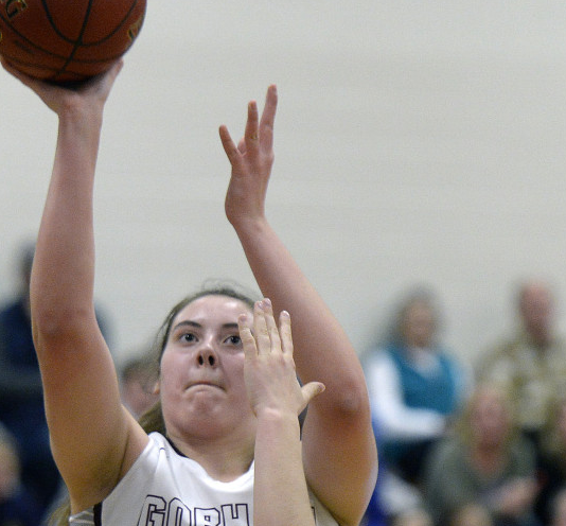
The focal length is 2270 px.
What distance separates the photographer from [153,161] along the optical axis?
1518 cm

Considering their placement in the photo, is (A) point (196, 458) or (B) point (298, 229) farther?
(B) point (298, 229)

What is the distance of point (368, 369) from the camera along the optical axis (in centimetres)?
1493

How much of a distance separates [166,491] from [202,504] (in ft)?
0.28

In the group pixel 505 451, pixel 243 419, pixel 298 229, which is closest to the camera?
pixel 243 419

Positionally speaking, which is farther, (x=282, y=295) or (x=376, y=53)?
(x=376, y=53)

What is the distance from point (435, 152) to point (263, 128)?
11.1 m

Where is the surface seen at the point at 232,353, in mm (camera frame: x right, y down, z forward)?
(-115, 207, 5192)

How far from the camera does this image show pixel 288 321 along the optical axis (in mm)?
4603

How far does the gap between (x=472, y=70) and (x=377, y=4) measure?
0.90 metres

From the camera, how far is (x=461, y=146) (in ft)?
54.0

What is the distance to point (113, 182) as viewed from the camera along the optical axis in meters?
15.0

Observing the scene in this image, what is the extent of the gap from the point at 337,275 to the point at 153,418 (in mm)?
10329

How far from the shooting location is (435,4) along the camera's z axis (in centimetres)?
1645

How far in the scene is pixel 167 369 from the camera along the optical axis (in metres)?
5.24

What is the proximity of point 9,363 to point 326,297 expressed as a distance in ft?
11.3

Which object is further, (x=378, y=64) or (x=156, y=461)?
(x=378, y=64)

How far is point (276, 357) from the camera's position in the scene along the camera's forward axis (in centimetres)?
441

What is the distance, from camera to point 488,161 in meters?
16.5

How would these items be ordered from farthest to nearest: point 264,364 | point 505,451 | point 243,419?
point 505,451
point 243,419
point 264,364

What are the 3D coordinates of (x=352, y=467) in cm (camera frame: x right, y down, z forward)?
(15, 44, 494)

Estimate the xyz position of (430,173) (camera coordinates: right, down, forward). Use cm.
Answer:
(107, -65, 1635)

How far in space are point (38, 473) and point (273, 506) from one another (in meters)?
8.32
